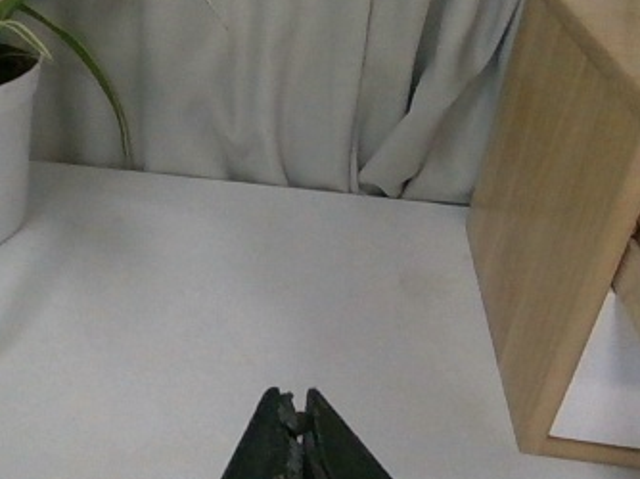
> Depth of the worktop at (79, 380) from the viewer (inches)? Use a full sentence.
Along the camera's viewing axis, the worktop at (79, 380) is 17.2 inches out.
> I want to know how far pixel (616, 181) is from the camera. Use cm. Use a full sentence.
In this image, the depth of pixel (616, 181) is roughly 36.0 centimetres.
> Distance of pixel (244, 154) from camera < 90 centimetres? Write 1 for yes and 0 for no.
1
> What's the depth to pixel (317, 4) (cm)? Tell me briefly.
Pixel (317, 4) is at a depth of 58.2 centimetres.
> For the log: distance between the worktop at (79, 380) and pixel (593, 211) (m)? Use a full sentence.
The distance of the worktop at (79, 380) from pixel (593, 211) is about 0.291 metres.
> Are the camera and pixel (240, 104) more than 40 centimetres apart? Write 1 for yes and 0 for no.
1
